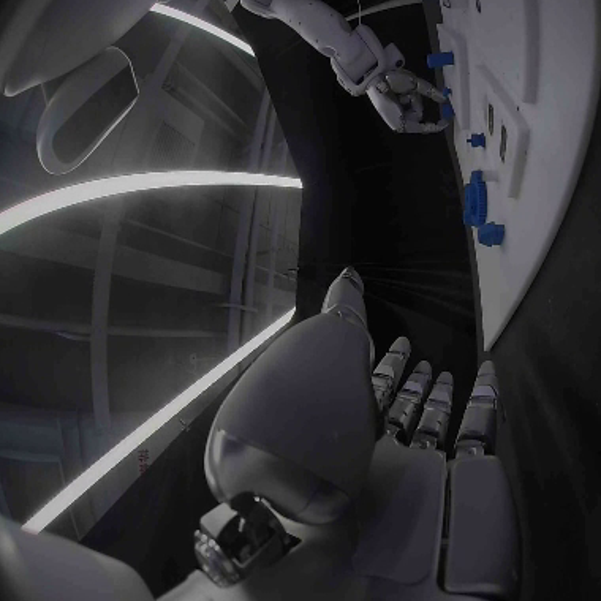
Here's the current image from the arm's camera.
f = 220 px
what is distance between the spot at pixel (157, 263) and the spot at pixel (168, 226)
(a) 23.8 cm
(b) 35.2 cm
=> (b) 35.2 cm
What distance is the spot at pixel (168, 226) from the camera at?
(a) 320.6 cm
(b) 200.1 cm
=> (b) 200.1 cm
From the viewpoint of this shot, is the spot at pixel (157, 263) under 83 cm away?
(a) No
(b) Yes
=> (a) No
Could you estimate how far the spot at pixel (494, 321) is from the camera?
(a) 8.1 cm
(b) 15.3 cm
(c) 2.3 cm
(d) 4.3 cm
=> (b) 15.3 cm
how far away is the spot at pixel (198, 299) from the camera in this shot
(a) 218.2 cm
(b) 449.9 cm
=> (a) 218.2 cm
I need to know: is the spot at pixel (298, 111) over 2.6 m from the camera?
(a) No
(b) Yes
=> (a) No
